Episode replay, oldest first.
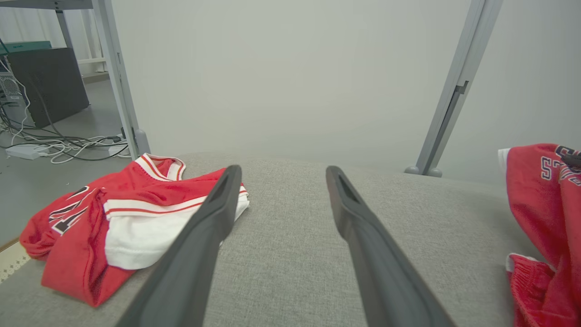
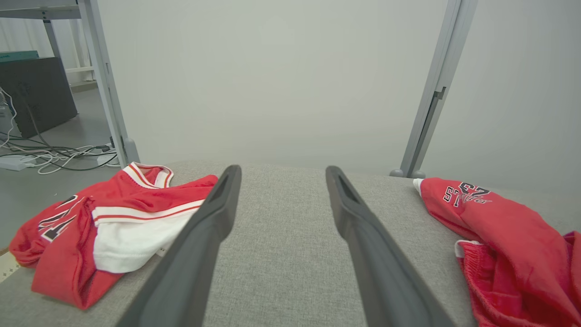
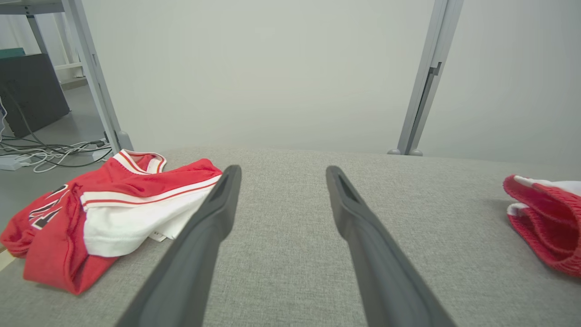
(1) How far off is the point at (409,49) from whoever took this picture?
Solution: 566 mm.
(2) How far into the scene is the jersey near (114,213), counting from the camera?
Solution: 213 mm.
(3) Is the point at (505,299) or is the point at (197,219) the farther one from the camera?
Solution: The point at (505,299).
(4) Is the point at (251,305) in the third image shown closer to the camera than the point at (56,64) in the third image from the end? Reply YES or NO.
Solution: YES.
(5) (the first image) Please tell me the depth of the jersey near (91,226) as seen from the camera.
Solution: 194 mm.
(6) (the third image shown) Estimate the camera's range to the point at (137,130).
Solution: 791 mm.
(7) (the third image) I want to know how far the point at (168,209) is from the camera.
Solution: 232 mm.
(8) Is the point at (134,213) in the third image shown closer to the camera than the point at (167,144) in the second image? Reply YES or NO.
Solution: YES.
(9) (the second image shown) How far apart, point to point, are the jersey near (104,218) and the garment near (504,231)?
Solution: 402 mm.
